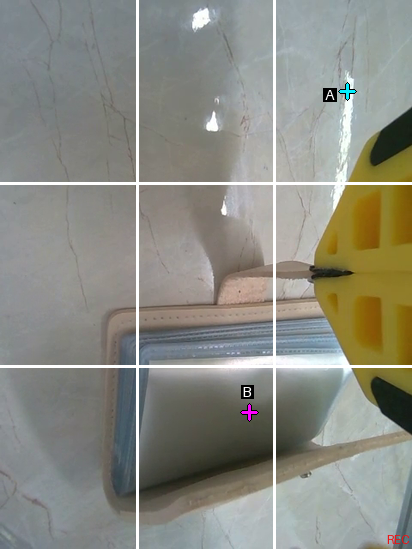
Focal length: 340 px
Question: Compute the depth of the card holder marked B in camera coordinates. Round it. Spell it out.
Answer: fourteen centimetres

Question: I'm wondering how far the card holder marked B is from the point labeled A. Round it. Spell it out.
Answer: thirteen centimetres

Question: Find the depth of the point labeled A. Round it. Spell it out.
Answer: twelve centimetres

